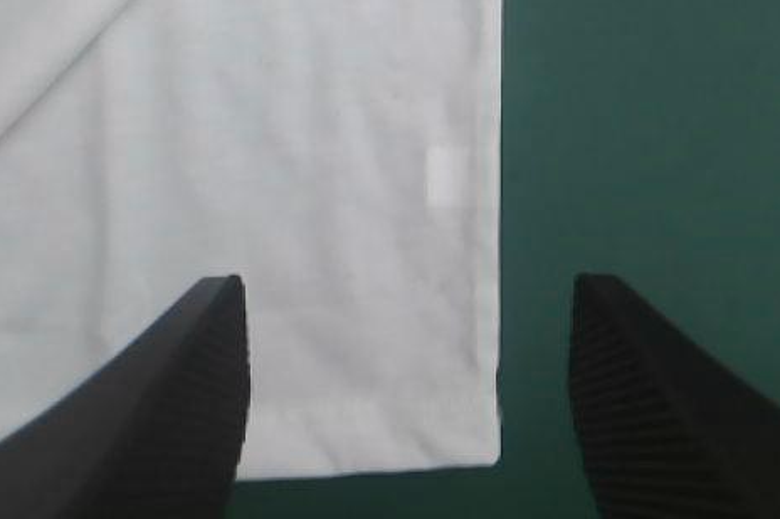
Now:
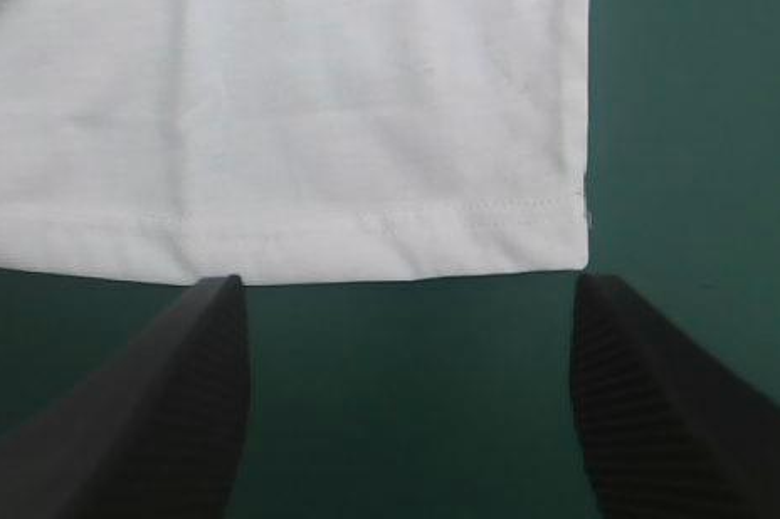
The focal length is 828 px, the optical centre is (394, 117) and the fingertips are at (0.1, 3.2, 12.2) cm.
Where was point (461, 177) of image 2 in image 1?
[379, 375]
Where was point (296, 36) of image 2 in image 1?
[220, 243]
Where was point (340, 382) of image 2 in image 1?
out of view
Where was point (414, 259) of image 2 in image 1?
[334, 455]
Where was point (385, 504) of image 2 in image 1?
out of view
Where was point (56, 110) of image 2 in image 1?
out of view
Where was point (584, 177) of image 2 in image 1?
[495, 376]
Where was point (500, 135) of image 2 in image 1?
[416, 334]
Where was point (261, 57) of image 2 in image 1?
[185, 264]
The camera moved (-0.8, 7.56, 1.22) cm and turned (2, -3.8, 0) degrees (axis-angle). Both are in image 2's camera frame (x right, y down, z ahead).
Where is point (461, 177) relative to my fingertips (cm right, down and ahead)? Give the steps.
Match in image 1: (379, 375)
Lens distortion: small
With the camera's turn undone = (379, 375) rotated by (-2, 3.8, 0) degrees = (434, 407)
Shift in y = 407 - 177 = 230 px
Pixels from centre = 407 - 117 = 290 px
Depth = (focal length * move down - pixels from centre * move ahead) / shift = (828 * 7.56 - 290 * 1.22) / 230 = (6259.68 - 353.8) / 230 = 5905.88 / 230 = 25.7 cm
Right of the camera = (x - centre x) * depth / focal length = (461 - 394) * 25.7 / 828 = 2.1 cm
Down from the camera = (y - centre y) * depth / focal length = (177 - 117) * 25.7 / 828 = 1.9 cm
From the fingertips = (right, down, depth) - fingertips = (2.1, 1.9, 25.7) - (0.1, 3.2, 12.2) = (2.0, -1.3, 13.5) cm
Is that point where the fingertips would close? no
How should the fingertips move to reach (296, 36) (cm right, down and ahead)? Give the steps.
Match in image 1: (220, 243)
Lens distortion: small
With the camera's turn undone = (220, 243) rotated by (-2, 3.8, 0) degrees = (276, 271)
Shift in y = 271 - 36 = 235 px
Pixels from centre = 271 - 117 = 154 px
Depth = (focal length * move down - pixels from centre * move ahead) / shift = (828 * 7.56 - 154 * 1.22) / 235 = (6259.68 - 187.88) / 235 = 6071.8 / 235 = 25.8 cm
Right of the camera = (x - centre x) * depth / focal length = (296 - 394) * 25.8 / 828 = -3.1 cm
Down from the camera = (y - centre y) * depth / focal length = (36 - 117) * 25.8 / 828 = -2.5 cm
From the fingertips = (right, down, depth) - fingertips = (-3.1, -2.5, 25.8) - (0.1, 3.2, 12.2) = (-3.2, -5.7, 13.6) cm
Is that point where the fingertips would close? no
